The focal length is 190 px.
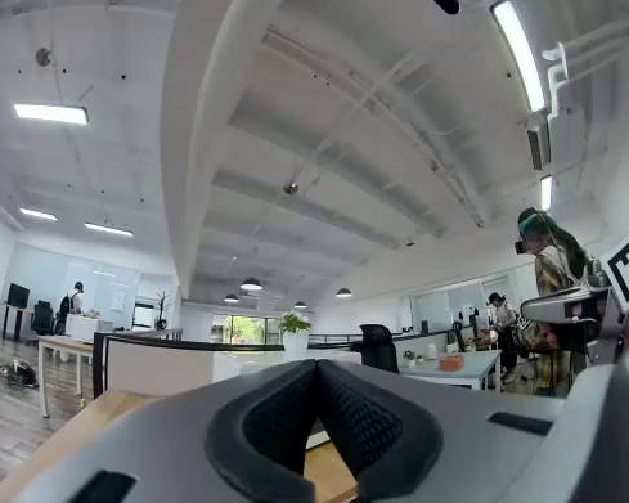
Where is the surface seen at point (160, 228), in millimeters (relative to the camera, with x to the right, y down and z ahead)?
(-4050, -671, 4339)

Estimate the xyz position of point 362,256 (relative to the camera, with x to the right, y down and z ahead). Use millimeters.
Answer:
(1637, 169, 6556)

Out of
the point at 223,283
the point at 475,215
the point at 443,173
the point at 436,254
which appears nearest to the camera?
the point at 443,173

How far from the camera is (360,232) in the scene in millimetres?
4914

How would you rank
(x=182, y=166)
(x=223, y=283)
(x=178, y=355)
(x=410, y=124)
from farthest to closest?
(x=223, y=283), (x=410, y=124), (x=182, y=166), (x=178, y=355)

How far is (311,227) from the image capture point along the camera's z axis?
4.957m

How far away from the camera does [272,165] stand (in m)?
3.158

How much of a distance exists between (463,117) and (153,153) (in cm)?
464.7

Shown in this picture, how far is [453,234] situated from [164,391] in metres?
6.474

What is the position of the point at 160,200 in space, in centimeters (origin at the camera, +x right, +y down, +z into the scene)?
(-342.9, -120.2, 363.6)

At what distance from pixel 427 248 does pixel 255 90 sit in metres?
5.594

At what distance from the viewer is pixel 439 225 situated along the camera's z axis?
184.20 inches

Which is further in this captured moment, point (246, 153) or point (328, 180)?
point (328, 180)

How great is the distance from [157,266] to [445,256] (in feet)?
25.600

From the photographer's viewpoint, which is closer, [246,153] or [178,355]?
[178,355]

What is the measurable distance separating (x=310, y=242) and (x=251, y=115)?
12.580 feet

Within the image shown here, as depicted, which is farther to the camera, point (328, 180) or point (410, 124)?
point (328, 180)

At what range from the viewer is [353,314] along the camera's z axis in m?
6.254

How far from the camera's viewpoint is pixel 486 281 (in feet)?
13.967

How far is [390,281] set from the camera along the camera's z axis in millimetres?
5748

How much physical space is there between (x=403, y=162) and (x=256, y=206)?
3.028 metres

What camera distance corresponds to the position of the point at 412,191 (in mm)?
3566

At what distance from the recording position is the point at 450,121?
2.010 m
